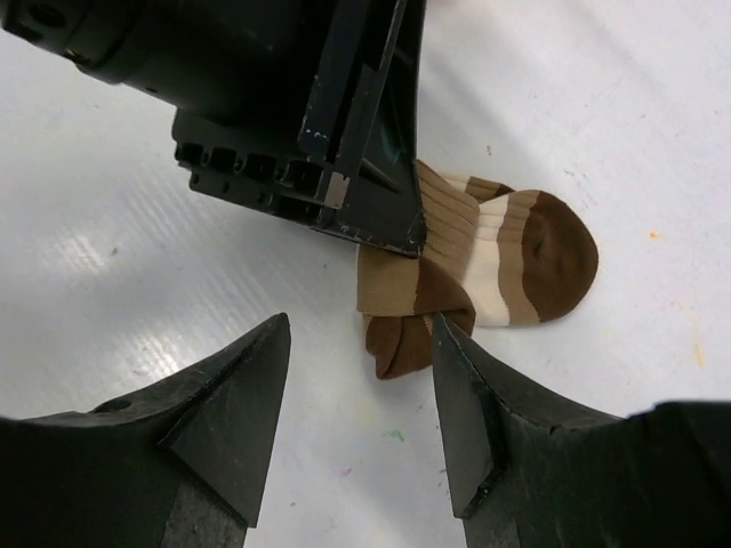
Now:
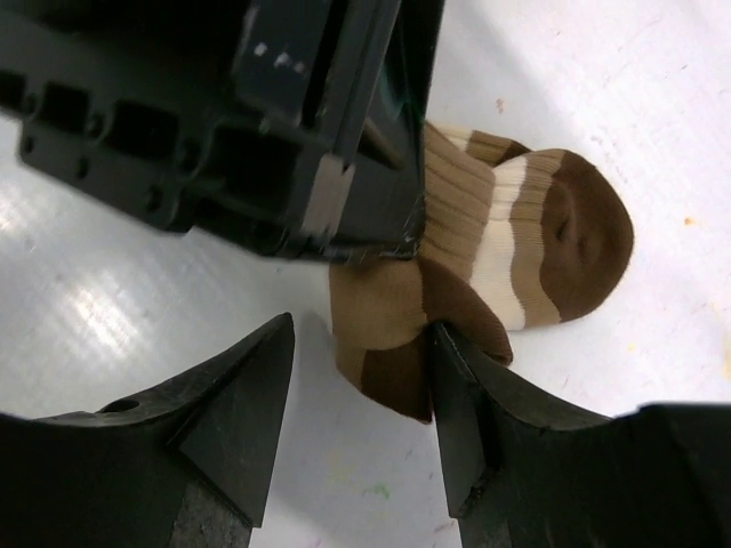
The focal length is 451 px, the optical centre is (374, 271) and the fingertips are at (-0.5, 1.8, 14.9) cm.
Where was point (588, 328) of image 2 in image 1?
[567, 321]
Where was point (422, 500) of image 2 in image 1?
[429, 446]
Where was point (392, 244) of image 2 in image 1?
[398, 242]
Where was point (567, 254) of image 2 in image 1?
[542, 267]
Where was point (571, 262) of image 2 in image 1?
[547, 273]
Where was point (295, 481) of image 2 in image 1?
[331, 423]
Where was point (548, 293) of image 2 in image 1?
[529, 298]
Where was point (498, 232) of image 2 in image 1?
[486, 248]
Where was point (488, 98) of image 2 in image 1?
[480, 145]
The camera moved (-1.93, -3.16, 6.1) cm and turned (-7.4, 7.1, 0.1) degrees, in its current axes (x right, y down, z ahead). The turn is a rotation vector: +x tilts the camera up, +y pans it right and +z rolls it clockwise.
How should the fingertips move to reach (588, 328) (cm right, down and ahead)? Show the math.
Match in image 1: (567, 321)
Lens distortion: small
With the camera's turn undone = (567, 321) rotated by (7.4, -7.1, -0.1) degrees = (503, 261)
Shift in x = 503 - 588 = -85 px
Pixels from centre = 503 - 374 = 129 px
Depth = (focal length * move right - pixels from centre * move ahead) / shift = (451 * (-1.93) - 129 * 6.1) / (-85) = (-870.43 - 786.9) / (-85) = -1657.33 / (-85) = 19.5 cm
Right of the camera = (x - centre x) * depth / focal length = (588 - 374) * 19.5 / 451 = 9.3 cm
Down from the camera = (y - centre y) * depth / focal length = (328 - 271) * 19.5 / 451 = 2.5 cm
Offset = (right, down, depth) - fingertips = (9.3, 2.5, 19.5) - (-0.5, 1.8, 14.9) = (9.8, 0.7, 4.6) cm
Would the fingertips close on that exact spot? no
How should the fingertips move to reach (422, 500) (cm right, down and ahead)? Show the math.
Match in image 1: (429, 446)
Lens distortion: small
With the camera's turn undone = (429, 446) rotated by (7.4, -7.1, -0.1) degrees = (372, 381)
Shift in y = 381 - 500 = -119 px
Pixels from centre = 381 - 271 = 110 px
Depth = (focal length * move down - pixels from centre * move ahead) / shift = (451 * (-3.16) - 110 * 6.1) / (-119) = (-1425.16 - 671) / (-119) = -2096.16 / (-119) = 17.6 cm
Right of the camera = (x - centre x) * depth / focal length = (422 - 374) * 17.6 / 451 = 1.9 cm
Down from the camera = (y - centre y) * depth / focal length = (500 - 271) * 17.6 / 451 = 8.9 cm
Offset = (right, down, depth) - fingertips = (1.9, 8.9, 17.6) - (-0.5, 1.8, 14.9) = (2.4, 7.1, 2.7) cm
Would the fingertips close on that exact spot? no
